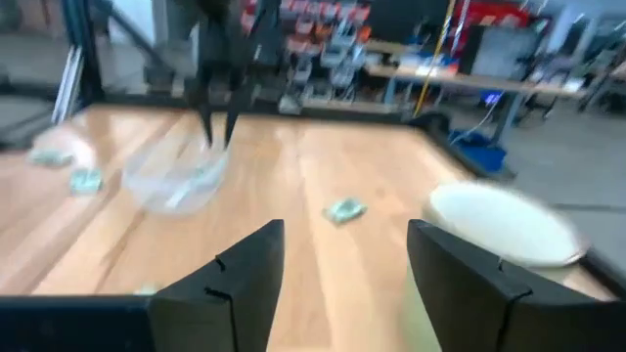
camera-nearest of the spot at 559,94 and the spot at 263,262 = the spot at 263,262
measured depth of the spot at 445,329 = 3.2 in
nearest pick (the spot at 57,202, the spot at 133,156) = the spot at 57,202
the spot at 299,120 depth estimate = 27.9 in
